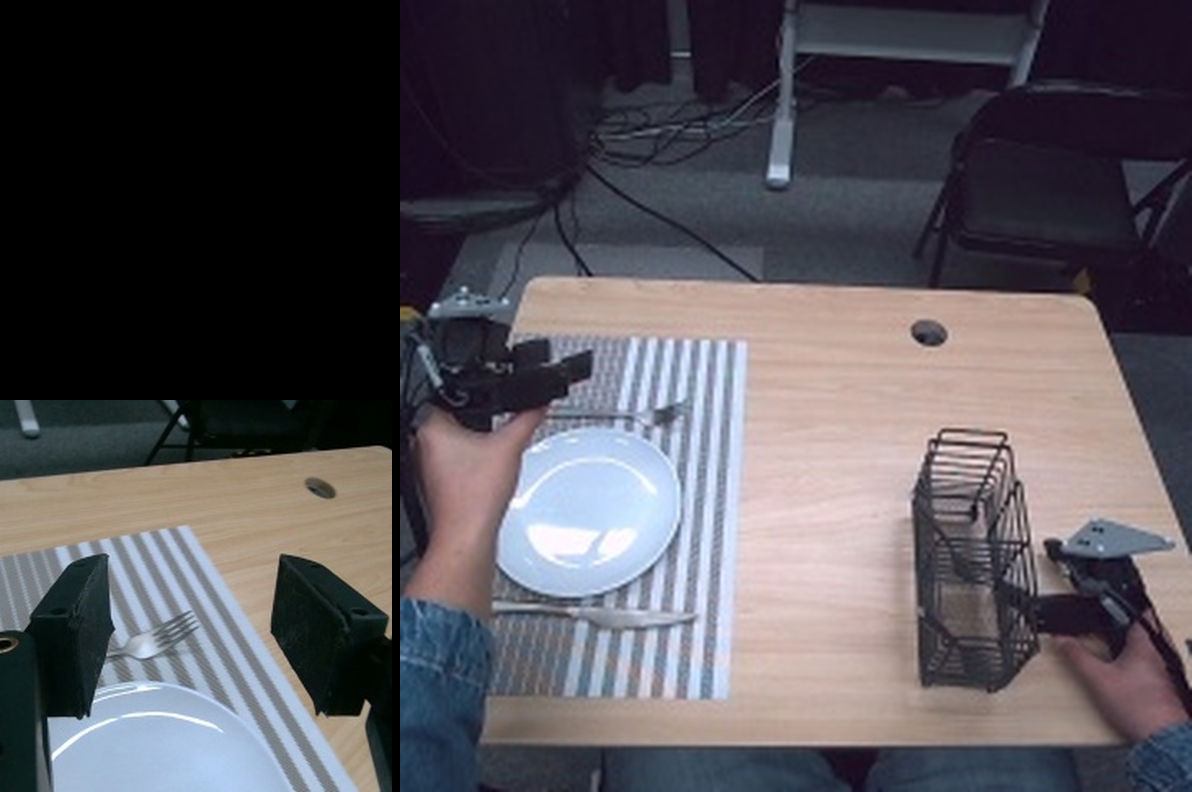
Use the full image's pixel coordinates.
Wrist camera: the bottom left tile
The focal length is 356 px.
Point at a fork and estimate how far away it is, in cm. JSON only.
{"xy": [157, 641], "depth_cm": 31.1}
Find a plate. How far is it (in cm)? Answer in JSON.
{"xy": [169, 743], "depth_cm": 25.8}
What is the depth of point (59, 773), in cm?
23.2
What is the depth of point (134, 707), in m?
0.263
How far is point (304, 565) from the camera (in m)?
0.100
